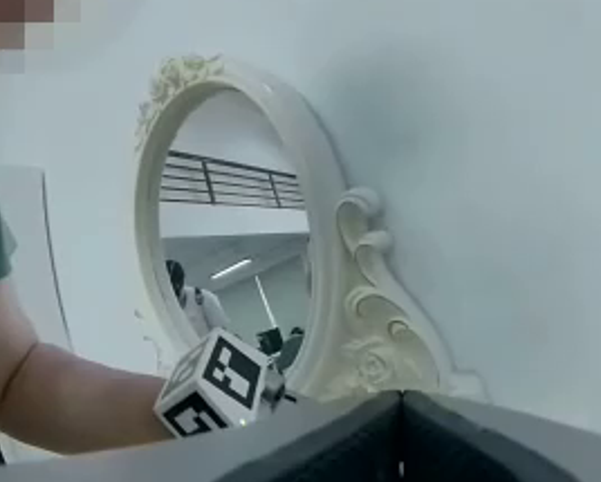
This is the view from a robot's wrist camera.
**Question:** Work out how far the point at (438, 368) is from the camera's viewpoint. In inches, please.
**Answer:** The point at (438, 368) sits about 15.3 inches away.

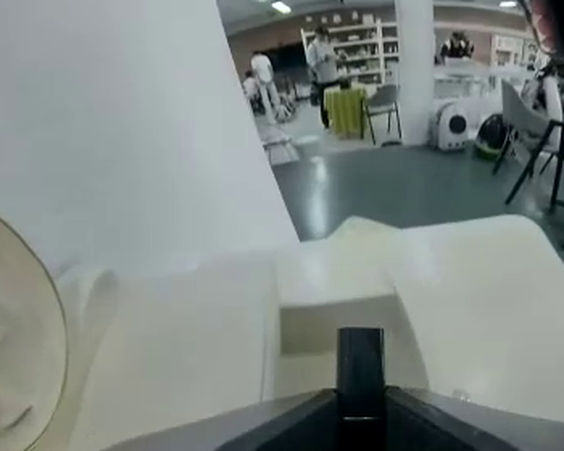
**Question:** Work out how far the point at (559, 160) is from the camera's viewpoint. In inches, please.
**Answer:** The point at (559, 160) sits about 34.4 inches away.

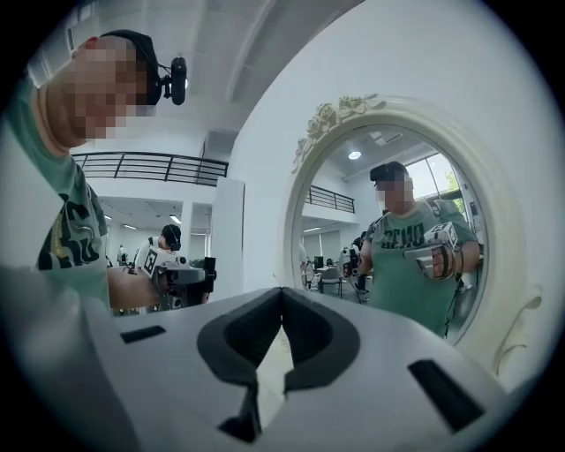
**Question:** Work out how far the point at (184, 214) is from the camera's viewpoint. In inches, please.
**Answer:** The point at (184, 214) sits about 107.5 inches away.

